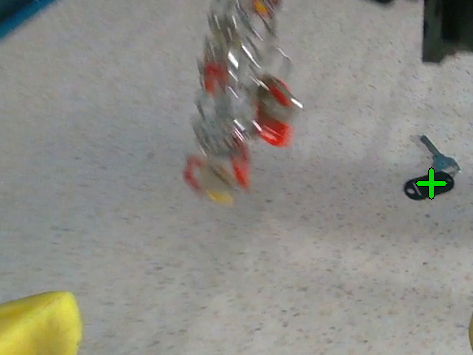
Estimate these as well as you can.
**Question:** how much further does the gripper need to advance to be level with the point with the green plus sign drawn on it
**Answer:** about 26.7 centimetres

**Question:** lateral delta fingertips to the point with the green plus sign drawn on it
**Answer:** right 14.7 centimetres

